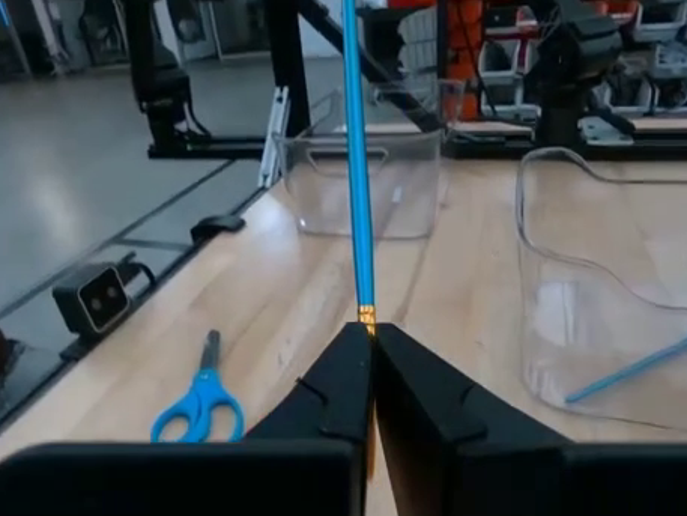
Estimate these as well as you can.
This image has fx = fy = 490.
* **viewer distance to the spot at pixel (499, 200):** 0.552 m
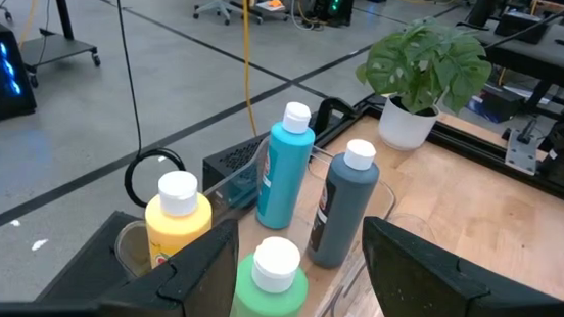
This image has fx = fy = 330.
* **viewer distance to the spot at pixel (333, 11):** 4.737 m
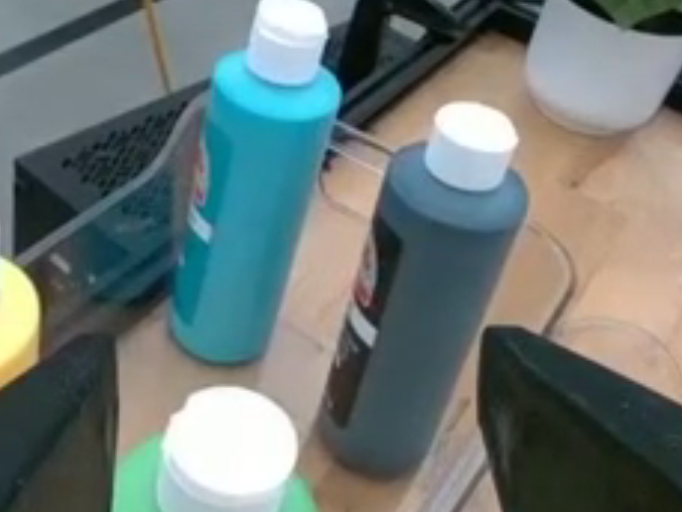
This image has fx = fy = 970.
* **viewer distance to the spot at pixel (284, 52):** 0.347 m
